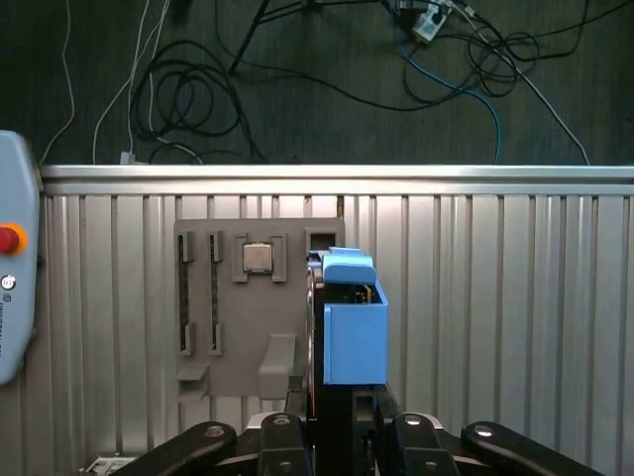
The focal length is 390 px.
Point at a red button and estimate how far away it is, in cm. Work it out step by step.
Pixel: (10, 238)
Opposite edges: (9, 228), (9, 253)
Span in the image = 253 - 228 = 25 px
Actual span ≈ 2.8 cm
Distance from the camera = focal length · actual span / span in the image = 390 · 2.8 / 25 = 43.7 cm
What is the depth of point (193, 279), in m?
0.476
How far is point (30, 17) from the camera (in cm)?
131.3
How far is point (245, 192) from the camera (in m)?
0.482
